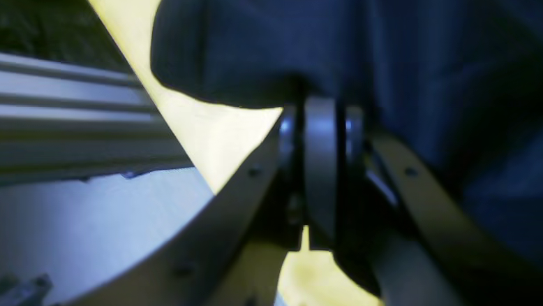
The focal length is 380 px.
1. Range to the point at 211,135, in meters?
0.262 m.
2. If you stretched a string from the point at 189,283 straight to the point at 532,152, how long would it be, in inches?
5.8 in.
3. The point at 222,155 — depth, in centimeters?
25.7 cm.
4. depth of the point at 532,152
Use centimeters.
14.4 cm.
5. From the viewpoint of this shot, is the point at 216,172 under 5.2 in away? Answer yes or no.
No.
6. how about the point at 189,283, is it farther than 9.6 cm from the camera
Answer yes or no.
No.
